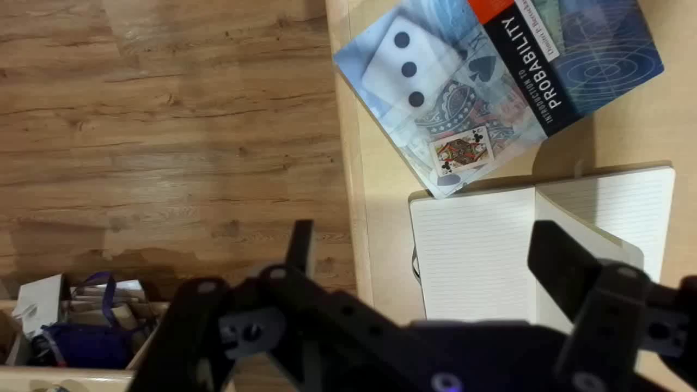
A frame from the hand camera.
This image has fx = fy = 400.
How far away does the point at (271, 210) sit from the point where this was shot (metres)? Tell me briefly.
About 1.39m from the camera.

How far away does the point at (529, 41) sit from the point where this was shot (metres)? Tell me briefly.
About 0.36m from the camera.

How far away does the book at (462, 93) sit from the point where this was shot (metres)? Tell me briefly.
About 0.39m from the camera.

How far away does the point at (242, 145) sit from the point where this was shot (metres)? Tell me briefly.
About 1.29m from the camera.

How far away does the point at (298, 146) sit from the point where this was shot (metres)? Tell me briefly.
About 1.28m from the camera.

